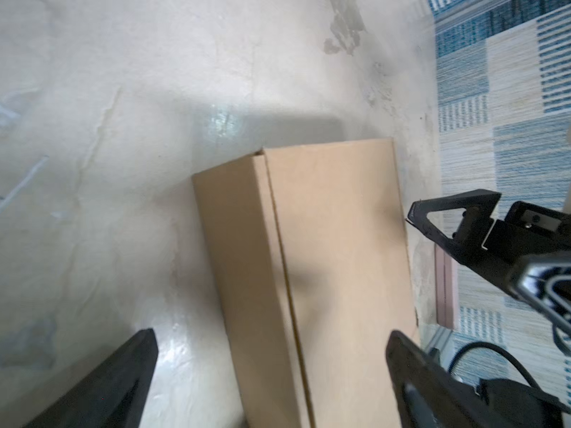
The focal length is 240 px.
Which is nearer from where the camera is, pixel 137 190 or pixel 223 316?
pixel 137 190

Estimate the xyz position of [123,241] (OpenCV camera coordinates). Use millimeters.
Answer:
(-68, 11, 97)

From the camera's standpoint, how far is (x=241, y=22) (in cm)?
15.1

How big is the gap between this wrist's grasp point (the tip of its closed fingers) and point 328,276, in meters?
0.039

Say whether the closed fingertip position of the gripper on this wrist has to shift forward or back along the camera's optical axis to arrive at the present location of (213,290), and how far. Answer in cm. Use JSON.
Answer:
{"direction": "forward", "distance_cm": 3.2}

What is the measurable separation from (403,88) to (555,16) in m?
0.441

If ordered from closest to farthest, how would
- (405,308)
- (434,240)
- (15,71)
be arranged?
(15,71) < (405,308) < (434,240)

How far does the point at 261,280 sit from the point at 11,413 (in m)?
0.088

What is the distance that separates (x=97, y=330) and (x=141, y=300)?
1.7 centimetres

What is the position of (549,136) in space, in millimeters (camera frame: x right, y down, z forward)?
(565, -157, 546)

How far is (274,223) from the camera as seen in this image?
92mm

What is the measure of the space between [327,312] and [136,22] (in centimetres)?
15.4

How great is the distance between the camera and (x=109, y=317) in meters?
0.093

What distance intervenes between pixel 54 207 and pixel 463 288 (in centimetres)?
78.6

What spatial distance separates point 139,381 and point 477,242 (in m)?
0.266

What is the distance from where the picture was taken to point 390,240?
175 millimetres

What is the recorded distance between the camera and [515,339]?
576 millimetres

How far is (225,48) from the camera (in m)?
0.140

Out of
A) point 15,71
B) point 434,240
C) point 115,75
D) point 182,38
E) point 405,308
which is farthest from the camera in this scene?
point 434,240

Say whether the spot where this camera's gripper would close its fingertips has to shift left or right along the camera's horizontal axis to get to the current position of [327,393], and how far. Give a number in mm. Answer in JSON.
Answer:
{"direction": "right", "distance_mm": 24}

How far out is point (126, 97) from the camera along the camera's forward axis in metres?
0.100

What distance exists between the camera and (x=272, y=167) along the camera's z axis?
90mm

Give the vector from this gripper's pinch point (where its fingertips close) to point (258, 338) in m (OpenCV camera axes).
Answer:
(-0.007, 0.006, 0.015)

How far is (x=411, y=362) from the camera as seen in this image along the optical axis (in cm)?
8.3

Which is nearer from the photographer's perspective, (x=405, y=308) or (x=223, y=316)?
(x=223, y=316)

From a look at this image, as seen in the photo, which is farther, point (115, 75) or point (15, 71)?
point (115, 75)

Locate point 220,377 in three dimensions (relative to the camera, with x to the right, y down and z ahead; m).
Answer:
(-0.036, 0.083, 0.130)
